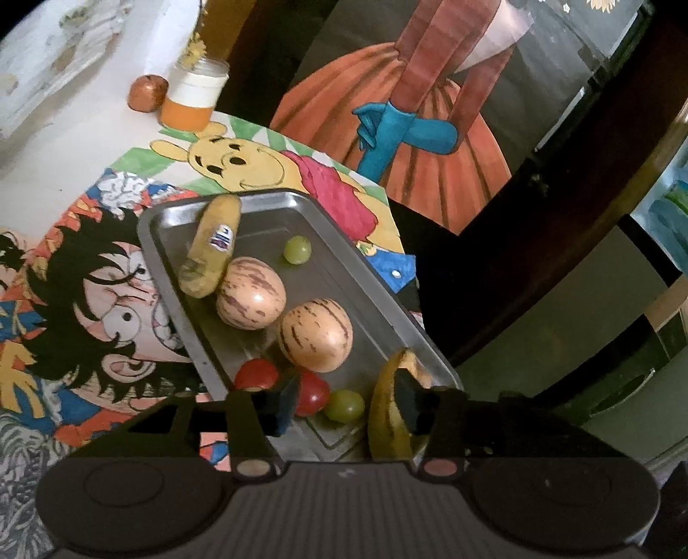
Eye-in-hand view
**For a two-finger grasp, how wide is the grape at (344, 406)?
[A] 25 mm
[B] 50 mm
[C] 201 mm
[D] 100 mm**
A

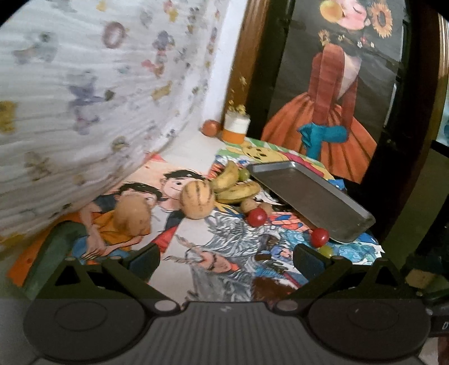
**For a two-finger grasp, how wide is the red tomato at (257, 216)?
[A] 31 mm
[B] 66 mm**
A

